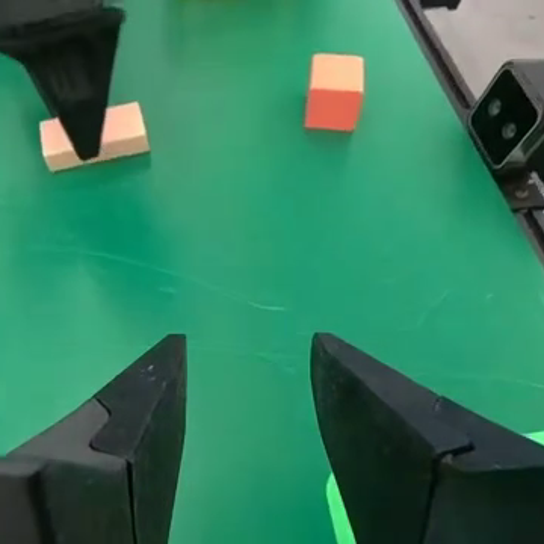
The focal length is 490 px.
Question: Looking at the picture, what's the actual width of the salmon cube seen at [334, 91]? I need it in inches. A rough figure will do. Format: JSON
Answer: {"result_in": 1}

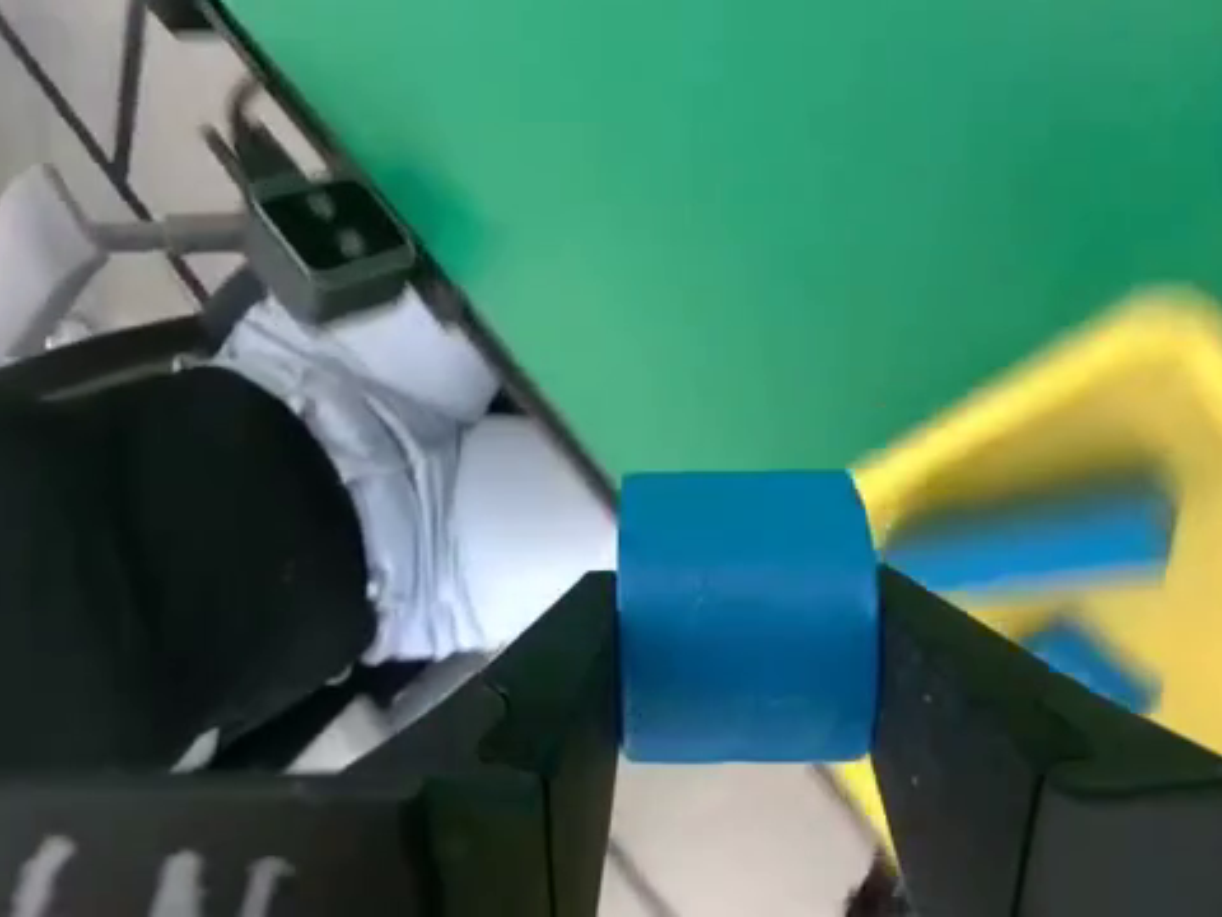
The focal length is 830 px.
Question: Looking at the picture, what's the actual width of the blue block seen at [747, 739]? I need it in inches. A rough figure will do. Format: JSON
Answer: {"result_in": 1}

